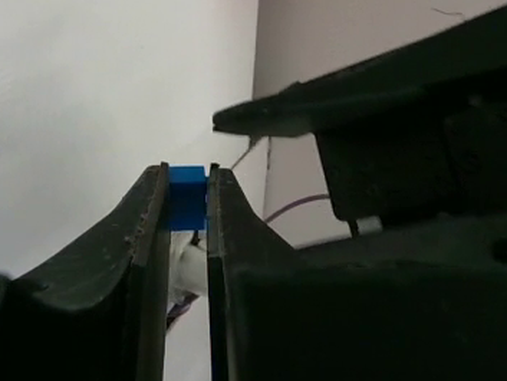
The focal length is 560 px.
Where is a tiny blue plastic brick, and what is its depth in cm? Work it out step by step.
Pixel: (188, 178)
Opposite edges: (188, 167), (188, 230)
Size in pixels = 230 - 167 = 63 px
Actual size ≈ 1.7 cm
Distance = focal length × actual size / size in pixels = 560 × 1.7 / 63 = 15.1 cm
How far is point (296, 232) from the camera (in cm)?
96.5
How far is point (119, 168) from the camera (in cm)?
50.8
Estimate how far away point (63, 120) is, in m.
0.42
